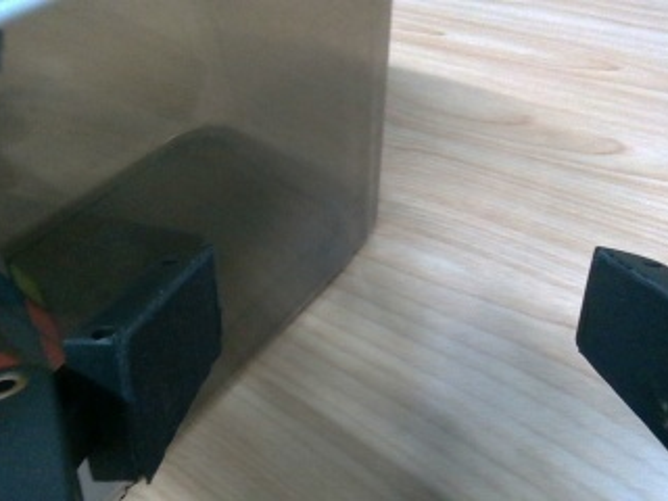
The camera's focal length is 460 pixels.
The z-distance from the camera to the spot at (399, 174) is 20 cm.
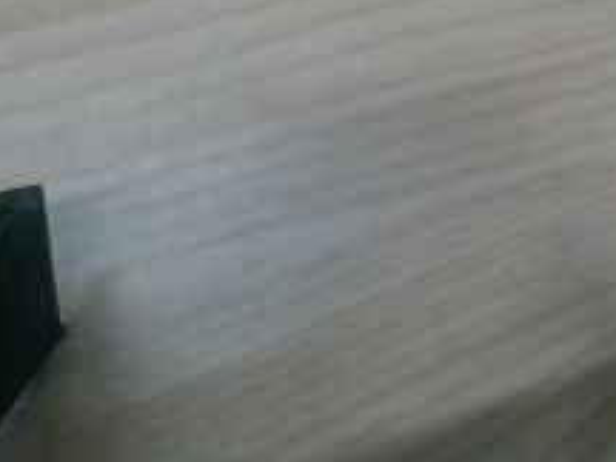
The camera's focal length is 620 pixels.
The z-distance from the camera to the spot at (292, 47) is 12 cm.
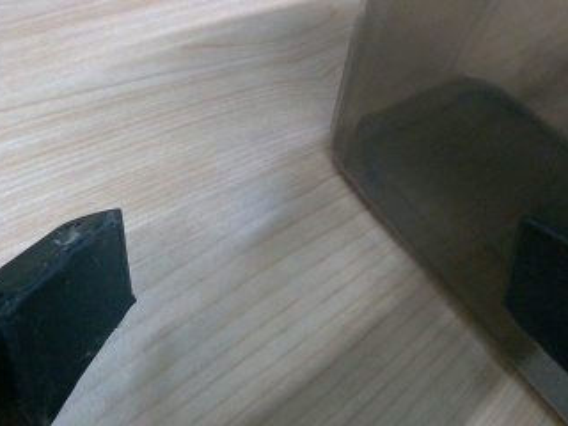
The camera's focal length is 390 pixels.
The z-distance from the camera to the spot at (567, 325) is 7 cm.
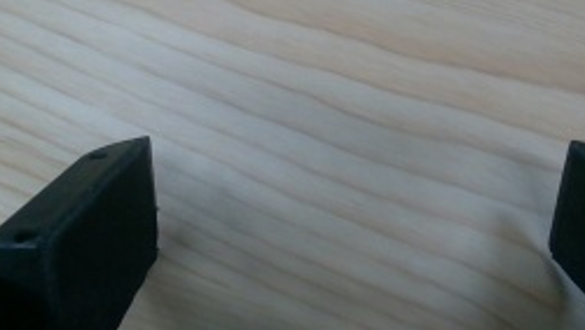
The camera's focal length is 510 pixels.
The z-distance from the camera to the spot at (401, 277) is 10 cm.
